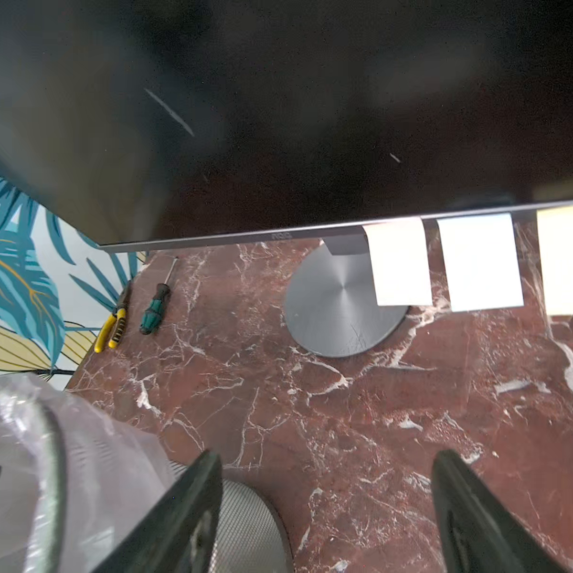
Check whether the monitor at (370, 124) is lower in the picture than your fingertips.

No.

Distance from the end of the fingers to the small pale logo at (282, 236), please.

My estimate: 25.8 centimeters.

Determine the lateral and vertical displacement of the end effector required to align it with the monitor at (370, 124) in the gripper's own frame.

You'd move 2.8 centimeters to the right and 8.0 centimeters up.

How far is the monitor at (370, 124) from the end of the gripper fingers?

About 18.6 centimeters straight-line.

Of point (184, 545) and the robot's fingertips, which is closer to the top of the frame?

The robot's fingertips are closer to the top edge than point (184, 545).

